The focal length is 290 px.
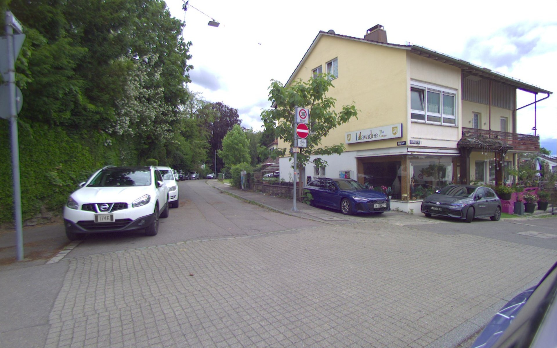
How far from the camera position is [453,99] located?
49.6 ft

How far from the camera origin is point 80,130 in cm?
896

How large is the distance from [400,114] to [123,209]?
11873mm

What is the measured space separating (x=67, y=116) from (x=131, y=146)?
528 centimetres

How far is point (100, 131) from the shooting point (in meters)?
10.0

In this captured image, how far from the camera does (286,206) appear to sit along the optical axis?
12.0 m

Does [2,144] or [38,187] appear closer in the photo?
[2,144]

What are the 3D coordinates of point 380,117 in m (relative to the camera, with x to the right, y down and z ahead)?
(5.16, -2.49, 14.11)

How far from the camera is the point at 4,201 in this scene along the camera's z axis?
6.87 metres

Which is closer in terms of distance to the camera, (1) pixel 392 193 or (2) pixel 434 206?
(2) pixel 434 206

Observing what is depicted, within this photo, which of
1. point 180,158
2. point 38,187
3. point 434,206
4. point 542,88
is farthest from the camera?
point 180,158

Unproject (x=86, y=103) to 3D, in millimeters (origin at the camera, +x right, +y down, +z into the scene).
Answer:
(-5673, -1947, 8696)

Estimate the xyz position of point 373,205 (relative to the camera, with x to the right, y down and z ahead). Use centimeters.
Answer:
(377, 128, 1099)

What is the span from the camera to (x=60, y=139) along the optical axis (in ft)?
26.9

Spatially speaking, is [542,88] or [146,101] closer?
[146,101]

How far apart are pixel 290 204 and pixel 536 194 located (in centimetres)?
1553

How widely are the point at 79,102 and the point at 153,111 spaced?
4.19 metres

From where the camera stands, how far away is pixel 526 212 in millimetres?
16261

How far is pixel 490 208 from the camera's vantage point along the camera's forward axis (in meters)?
11.9

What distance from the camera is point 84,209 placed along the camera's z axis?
18.9 ft

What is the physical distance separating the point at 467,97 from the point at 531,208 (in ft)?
24.0

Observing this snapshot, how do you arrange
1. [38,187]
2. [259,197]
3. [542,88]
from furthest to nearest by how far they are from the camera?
[542,88]
[259,197]
[38,187]

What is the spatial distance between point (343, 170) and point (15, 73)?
13.9 metres
